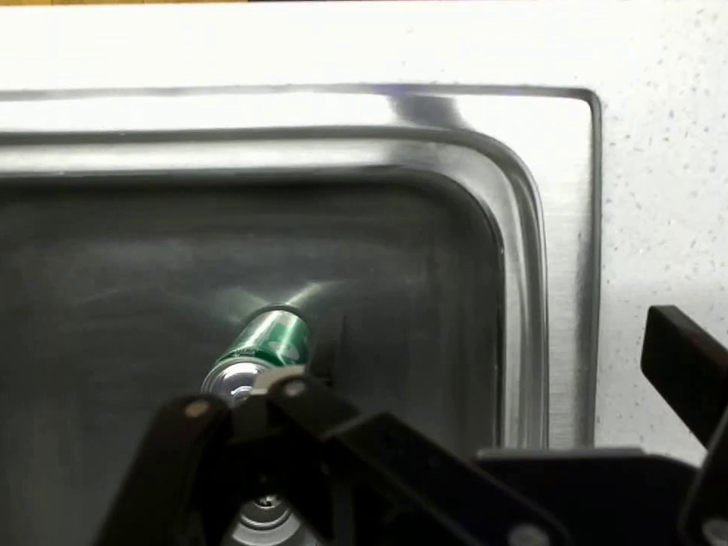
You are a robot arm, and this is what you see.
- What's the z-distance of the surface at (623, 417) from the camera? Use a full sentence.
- From the lens, the surface at (623, 417) is about 30.1cm away.
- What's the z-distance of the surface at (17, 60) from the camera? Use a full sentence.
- From the lens, the surface at (17, 60) is about 27.7cm away.
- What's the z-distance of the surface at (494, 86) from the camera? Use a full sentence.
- From the lens, the surface at (494, 86) is about 28.1cm away.
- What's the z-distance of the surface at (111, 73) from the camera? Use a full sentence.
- From the lens, the surface at (111, 73) is about 27.9cm away.
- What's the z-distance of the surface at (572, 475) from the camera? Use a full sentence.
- From the lens, the surface at (572, 475) is about 9.1cm away.
